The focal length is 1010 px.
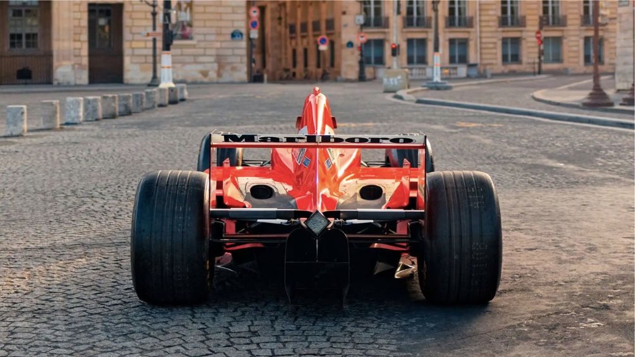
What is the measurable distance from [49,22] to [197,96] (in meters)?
17.1

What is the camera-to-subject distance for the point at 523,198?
355 inches

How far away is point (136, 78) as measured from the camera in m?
48.4

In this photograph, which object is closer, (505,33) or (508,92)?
(508,92)

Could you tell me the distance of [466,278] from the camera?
4.67 m

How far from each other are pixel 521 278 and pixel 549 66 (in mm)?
61726

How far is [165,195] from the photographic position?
471 centimetres

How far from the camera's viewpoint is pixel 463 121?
63.1 ft

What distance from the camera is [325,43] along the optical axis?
192ft

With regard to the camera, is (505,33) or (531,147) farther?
(505,33)

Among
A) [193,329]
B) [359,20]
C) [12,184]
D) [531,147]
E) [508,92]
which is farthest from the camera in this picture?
[359,20]

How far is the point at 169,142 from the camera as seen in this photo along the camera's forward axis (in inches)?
583

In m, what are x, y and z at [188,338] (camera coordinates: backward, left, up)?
(-4.32, 0.55, -0.68)

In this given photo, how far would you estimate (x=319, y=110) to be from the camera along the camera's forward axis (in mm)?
6254

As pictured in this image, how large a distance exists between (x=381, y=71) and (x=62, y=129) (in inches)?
1718

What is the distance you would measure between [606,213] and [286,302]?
13.1ft

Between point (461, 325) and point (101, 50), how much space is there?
46.2 meters

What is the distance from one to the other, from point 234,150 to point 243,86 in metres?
36.3

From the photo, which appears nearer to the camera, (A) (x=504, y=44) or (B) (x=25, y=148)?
(B) (x=25, y=148)

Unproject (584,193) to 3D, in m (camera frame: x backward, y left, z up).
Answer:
(-9.36, -2.47, -0.13)

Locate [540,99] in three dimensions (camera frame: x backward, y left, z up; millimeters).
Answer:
(-28000, -6189, 2195)

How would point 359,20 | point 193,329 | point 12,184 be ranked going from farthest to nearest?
point 359,20 → point 12,184 → point 193,329

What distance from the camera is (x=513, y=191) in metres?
9.52
